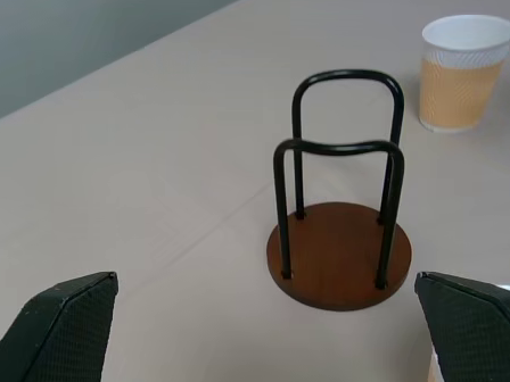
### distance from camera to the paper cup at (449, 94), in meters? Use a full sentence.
From the lens, the paper cup at (449, 94) is about 0.388 meters away.

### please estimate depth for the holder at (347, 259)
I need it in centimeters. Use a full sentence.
The distance between the lens and the holder at (347, 259) is 32.1 centimeters.

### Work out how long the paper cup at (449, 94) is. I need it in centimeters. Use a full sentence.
The longest side of the paper cup at (449, 94) is approximately 10.1 centimeters.

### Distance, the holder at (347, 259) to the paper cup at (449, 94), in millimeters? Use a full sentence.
A straight line from the holder at (347, 259) to the paper cup at (449, 94) would be 192 millimeters long.

